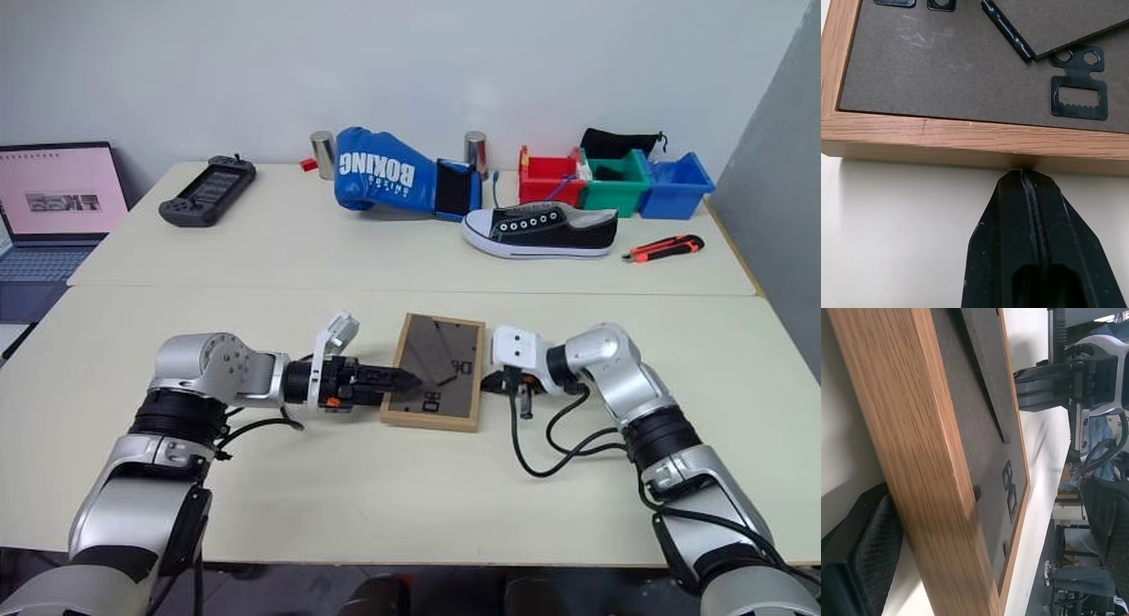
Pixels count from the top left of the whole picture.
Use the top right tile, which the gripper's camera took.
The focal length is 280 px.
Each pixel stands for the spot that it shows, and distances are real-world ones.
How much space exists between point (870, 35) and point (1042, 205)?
3.02 inches

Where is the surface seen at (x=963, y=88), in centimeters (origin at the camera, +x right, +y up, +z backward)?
(-0.3, 2.1, -8.9)

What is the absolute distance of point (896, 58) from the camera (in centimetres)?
9.1

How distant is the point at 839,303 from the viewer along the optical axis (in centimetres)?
9.0

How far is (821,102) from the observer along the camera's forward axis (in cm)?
8.3

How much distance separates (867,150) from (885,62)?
28 mm

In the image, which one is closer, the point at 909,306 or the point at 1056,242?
the point at 1056,242

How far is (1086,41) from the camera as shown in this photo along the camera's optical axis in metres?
0.097

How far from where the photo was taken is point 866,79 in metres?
0.088

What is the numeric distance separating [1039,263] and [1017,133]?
3.9cm

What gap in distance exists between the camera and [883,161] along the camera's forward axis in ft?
0.345

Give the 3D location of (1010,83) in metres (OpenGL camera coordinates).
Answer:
(0.012, 0.023, -0.090)

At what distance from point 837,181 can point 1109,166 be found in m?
0.094

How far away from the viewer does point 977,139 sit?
0.082 metres

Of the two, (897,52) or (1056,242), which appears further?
(897,52)

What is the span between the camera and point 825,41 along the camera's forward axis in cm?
9.1

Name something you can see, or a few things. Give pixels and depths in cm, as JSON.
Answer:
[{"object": "fold-out stand", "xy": [1104, 12], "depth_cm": 9.7}]
